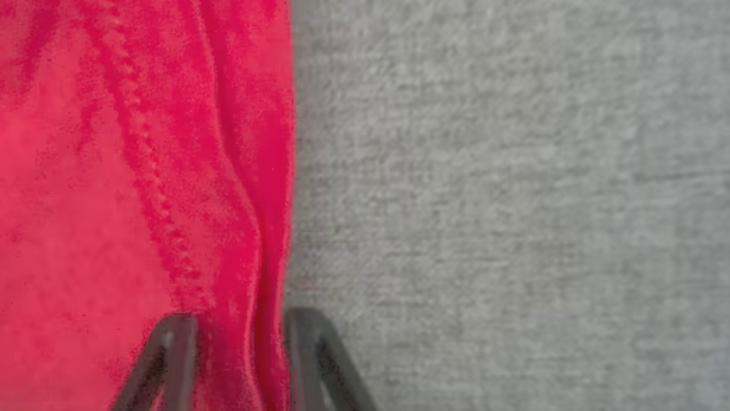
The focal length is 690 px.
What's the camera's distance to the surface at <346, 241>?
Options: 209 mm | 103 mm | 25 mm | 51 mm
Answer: 103 mm
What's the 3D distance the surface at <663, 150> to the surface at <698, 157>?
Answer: 4 mm
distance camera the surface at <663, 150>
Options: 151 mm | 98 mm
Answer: 98 mm
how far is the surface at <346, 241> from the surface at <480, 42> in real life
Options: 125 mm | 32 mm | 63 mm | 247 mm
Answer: 32 mm
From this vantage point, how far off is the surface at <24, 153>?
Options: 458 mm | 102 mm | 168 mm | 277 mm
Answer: 102 mm
